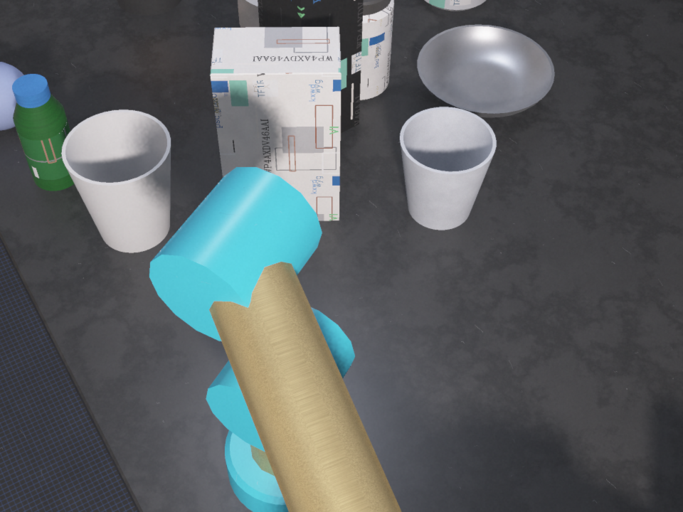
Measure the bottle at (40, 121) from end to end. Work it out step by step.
Actual span ≈ 11.5 cm
Endpoints: (25, 74), (63, 188)
Span in pixels = sqrt((63 - 25)^2 + (188 - 74)^2) = 120 px
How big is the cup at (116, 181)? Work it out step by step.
Actual span ≈ 12.3 cm
Endpoints: (116, 110), (116, 249)
Span in pixels = 249 - 110 = 139 px
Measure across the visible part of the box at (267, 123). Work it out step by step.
Actual span ≈ 10.2 cm
Endpoints: (216, 123), (340, 123)
Span in pixels = 340 - 216 = 124 px
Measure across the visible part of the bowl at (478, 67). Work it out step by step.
Actual span ≈ 13.8 cm
Endpoints: (421, 49), (548, 90)
Span in pixels = sqrt((548 - 421)^2 + (90 - 49)^2) = 133 px
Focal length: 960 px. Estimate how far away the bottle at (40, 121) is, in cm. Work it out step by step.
Distance = focal length * actual span / span in pixels = 960 * 11.5 / 120 = 92.0 cm
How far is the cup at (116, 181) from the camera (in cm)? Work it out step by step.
Distance = focal length * actual span / span in pixels = 960 * 12.3 / 139 = 84.9 cm
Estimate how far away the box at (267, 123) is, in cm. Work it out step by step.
Distance = focal length * actual span / span in pixels = 960 * 10.2 / 124 = 79.0 cm
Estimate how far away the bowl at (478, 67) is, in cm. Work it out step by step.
Distance = focal length * actual span / span in pixels = 960 * 13.8 / 133 = 99.6 cm
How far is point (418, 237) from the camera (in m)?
0.871
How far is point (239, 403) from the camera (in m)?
0.596
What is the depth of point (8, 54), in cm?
102.8
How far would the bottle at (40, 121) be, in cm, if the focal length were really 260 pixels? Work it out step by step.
Distance = focal length * actual span / span in pixels = 260 * 11.5 / 120 = 24.9 cm
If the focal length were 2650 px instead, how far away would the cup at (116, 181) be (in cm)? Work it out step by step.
Distance = focal length * actual span / span in pixels = 2650 * 12.3 / 139 = 234.5 cm
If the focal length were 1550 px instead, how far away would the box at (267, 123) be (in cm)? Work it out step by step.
Distance = focal length * actual span / span in pixels = 1550 * 10.2 / 124 = 127.5 cm
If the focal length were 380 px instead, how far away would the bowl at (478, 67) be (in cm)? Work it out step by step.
Distance = focal length * actual span / span in pixels = 380 * 13.8 / 133 = 39.4 cm
